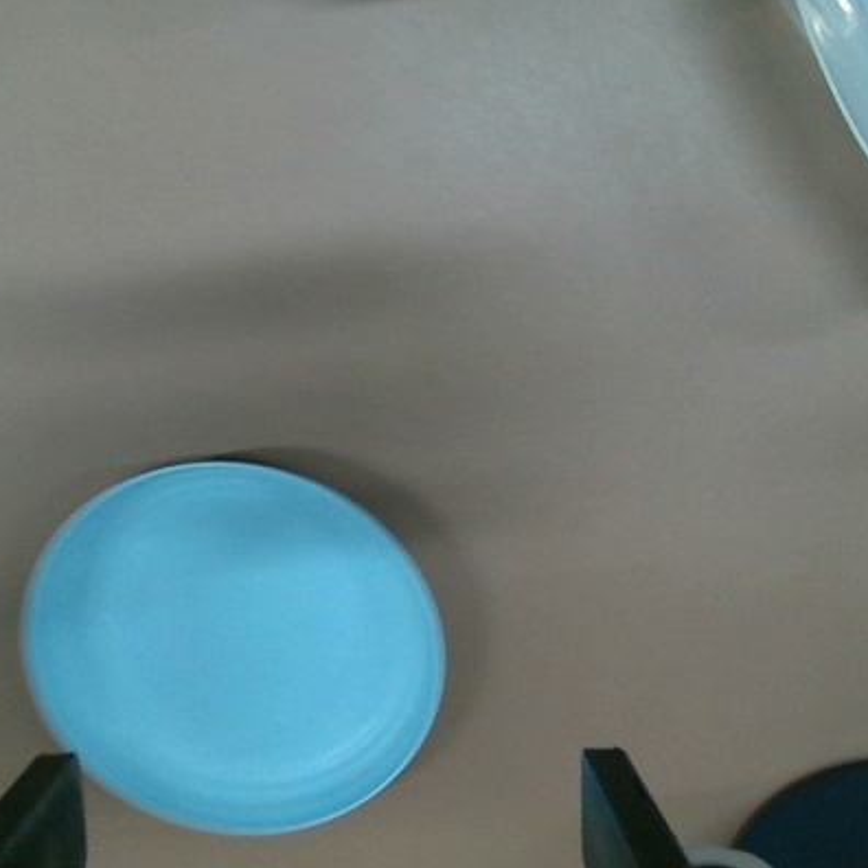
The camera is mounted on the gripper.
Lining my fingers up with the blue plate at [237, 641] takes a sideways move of 6.3 centimetres left.
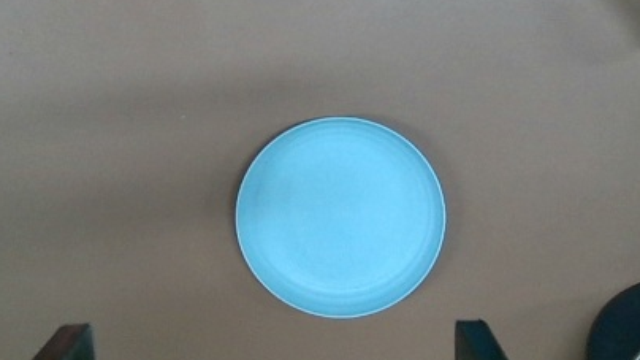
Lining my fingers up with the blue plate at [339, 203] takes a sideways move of 3.7 centimetres right.
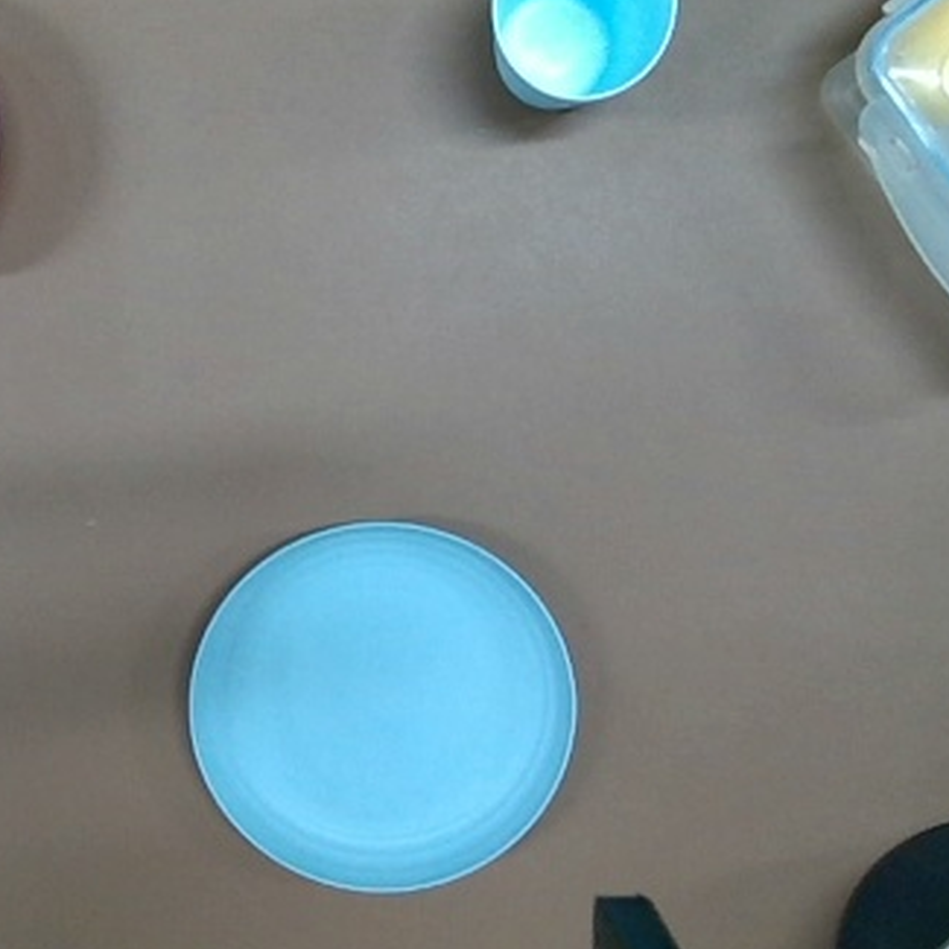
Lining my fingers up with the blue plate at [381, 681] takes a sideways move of 3.7 centimetres right.
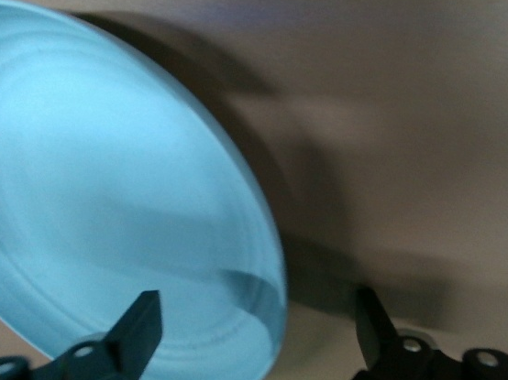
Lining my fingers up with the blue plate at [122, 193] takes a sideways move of 6.4 centimetres left.
